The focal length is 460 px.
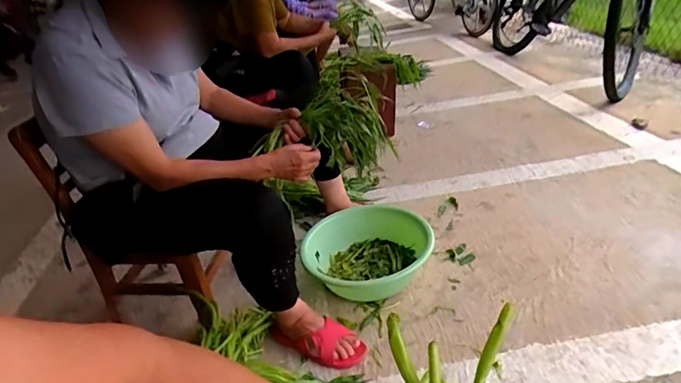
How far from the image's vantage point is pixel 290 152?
1.040 metres

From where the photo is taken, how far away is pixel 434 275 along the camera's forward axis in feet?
4.064

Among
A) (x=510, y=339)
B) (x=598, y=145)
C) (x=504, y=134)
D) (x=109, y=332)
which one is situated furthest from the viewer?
(x=504, y=134)

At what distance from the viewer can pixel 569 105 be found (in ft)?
7.439

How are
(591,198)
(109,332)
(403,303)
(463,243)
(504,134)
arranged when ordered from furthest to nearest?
(504,134) > (591,198) > (463,243) > (403,303) > (109,332)

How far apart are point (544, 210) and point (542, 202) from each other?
57mm

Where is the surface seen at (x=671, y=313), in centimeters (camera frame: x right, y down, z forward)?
(76.7, 28.4, 105.7)

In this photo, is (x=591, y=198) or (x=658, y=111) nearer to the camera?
(x=591, y=198)

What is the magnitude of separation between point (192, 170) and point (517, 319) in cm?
82.8

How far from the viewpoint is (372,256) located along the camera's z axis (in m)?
1.314

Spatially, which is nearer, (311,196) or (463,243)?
(463,243)

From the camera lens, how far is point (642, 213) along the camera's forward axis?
4.554ft

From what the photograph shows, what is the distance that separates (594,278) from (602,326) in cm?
16.3

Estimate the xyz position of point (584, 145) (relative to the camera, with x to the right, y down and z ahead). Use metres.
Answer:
(0.956, -0.181, 1.783)

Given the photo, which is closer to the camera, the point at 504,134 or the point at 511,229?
the point at 511,229

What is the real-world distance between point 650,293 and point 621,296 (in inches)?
2.67

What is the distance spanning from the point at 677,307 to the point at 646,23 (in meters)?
1.678

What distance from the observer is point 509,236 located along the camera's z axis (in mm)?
1331

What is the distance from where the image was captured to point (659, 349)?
96.7cm

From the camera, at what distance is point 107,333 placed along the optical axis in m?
0.301

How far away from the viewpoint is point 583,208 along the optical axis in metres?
1.432

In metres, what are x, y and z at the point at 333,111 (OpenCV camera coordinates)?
(-0.017, -0.189, 1.079)

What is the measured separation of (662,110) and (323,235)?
1.661 metres
